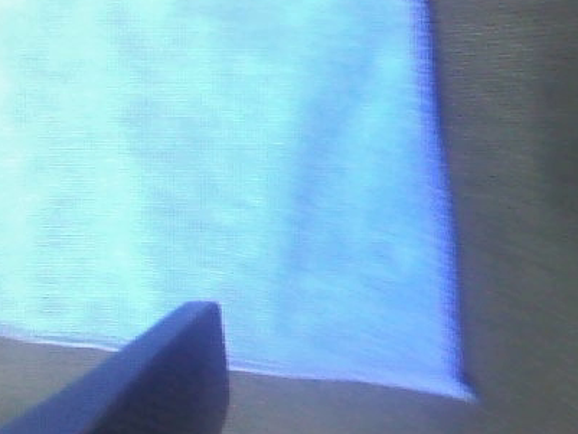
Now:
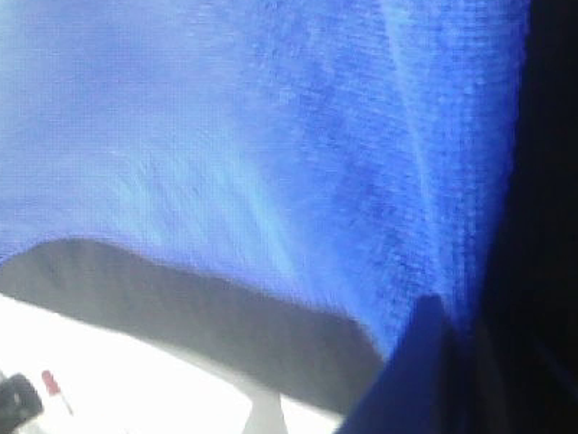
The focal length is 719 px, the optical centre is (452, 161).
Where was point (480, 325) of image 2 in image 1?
on the gripper
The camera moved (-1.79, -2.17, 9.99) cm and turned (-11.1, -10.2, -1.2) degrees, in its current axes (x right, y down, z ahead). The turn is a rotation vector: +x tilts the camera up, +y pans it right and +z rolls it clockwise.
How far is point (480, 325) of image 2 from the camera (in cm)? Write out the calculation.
Match in image 1: it moves with the camera, so can't triangulate
Estimated depth: about 10.2 cm
